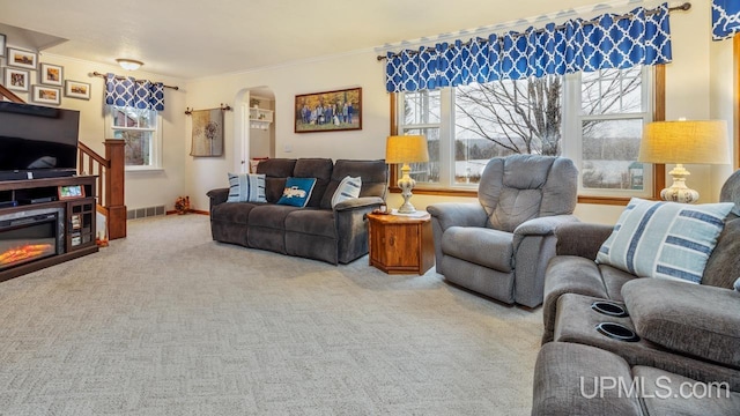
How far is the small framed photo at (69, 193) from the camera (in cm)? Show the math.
Endpoints: (57, 193), (84, 190)
True size ≈ 26.7 cm
Size in pixels = √((84 − 57)² + (193 − 190)²) = 27 px
Focal length ≈ 410 px
Distance = focal length × true size ÷ size in pixels = 410 × 26.7 ÷ 27 = 405.4 cm
